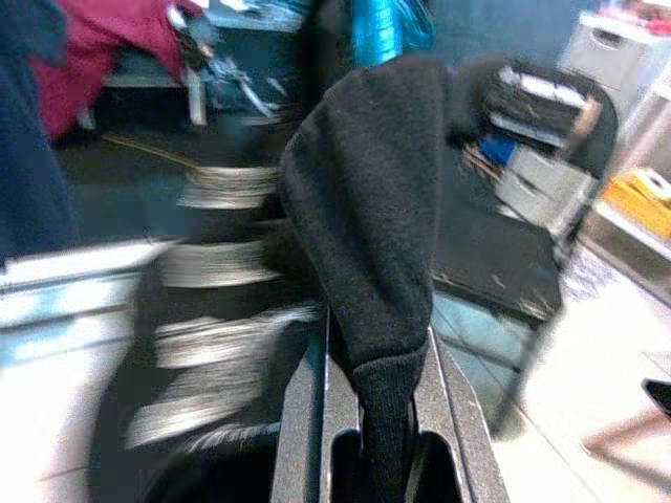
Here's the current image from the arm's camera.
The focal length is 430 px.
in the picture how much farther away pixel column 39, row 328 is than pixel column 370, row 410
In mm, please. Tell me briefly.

by 911 mm

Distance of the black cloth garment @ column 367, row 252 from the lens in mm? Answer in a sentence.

I'd estimate 81 mm.

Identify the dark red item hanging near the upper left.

It looks like a piece of dark red cloth, perhaps a garment.

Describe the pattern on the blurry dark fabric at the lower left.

Broad pale stripes on black

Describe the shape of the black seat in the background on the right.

The seat is flat and roughly rectangular.

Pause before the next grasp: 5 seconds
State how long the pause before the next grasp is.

The pause before the next grasp is 5 seconds.

